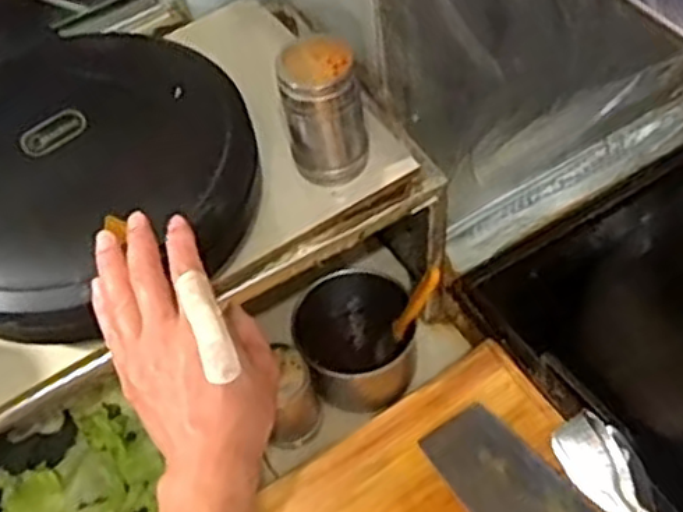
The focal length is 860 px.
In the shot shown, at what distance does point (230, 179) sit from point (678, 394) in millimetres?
546

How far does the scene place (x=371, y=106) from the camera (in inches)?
32.99

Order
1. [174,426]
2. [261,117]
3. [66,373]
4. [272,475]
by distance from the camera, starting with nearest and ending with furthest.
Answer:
[174,426]
[66,373]
[261,117]
[272,475]

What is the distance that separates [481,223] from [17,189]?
0.555m

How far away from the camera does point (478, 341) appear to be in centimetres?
94.4

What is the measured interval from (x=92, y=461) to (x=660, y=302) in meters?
0.633

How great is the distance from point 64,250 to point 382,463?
0.391m

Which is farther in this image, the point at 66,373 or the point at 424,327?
the point at 424,327

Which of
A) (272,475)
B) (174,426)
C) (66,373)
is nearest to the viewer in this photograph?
(174,426)

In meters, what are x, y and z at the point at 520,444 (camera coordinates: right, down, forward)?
(0.177, 0.187, 0.836)

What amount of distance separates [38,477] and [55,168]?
35.5cm

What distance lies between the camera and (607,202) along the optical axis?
1046mm

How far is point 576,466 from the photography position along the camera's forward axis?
58.9 centimetres

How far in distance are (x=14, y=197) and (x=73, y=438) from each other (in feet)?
1.085

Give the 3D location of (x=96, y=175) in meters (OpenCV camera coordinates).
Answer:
(-0.185, -0.060, 0.674)

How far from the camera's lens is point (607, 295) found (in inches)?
37.74

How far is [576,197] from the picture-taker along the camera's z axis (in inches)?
41.24

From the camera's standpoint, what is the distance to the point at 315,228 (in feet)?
2.425

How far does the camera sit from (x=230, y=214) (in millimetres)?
655

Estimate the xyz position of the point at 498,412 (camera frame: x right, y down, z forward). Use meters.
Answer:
(0.161, 0.160, 0.868)

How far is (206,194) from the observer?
64.0cm
